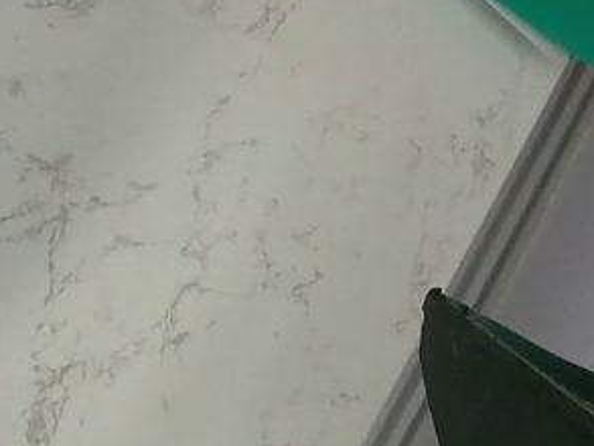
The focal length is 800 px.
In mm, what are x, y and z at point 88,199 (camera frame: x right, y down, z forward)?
(-120, -13, 447)

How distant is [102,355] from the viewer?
17.81 inches

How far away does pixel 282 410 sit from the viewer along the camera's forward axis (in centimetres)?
50.2

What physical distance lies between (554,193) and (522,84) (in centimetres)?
9.4

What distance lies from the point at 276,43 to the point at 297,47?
0.01 meters

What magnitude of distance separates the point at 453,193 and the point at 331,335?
13.0 centimetres

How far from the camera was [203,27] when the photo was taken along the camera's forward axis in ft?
1.56

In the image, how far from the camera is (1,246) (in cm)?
42.6

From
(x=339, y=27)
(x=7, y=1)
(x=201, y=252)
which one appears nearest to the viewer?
(x=7, y=1)

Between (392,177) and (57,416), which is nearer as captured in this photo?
(57,416)

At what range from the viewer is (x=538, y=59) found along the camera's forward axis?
1.921 ft

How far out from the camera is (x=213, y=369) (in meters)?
0.48

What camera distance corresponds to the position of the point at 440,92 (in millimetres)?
550

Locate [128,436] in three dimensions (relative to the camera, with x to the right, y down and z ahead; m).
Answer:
(-0.099, 0.126, 0.460)

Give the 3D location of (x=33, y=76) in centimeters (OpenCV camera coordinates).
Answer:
(-14.9, -8.3, 43.2)

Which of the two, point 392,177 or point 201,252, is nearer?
point 201,252

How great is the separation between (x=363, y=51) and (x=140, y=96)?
0.504ft

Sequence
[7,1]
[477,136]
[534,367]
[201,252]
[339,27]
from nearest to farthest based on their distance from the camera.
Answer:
[534,367]
[7,1]
[201,252]
[339,27]
[477,136]

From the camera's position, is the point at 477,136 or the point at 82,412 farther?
the point at 477,136

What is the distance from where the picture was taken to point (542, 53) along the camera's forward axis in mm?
586

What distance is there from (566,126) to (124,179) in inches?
13.83

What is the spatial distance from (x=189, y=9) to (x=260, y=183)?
0.11m

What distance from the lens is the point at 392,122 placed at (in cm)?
53.3
